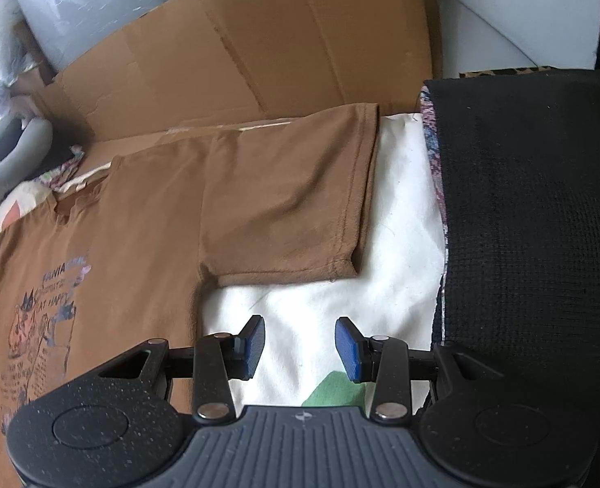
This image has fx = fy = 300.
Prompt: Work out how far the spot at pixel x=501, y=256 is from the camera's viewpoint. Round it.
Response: 10 centimeters

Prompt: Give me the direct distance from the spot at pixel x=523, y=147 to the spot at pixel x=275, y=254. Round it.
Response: 19 centimeters

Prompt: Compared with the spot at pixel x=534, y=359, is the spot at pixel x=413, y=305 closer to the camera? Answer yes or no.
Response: no

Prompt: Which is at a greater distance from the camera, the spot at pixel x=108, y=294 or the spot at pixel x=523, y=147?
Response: the spot at pixel x=108, y=294

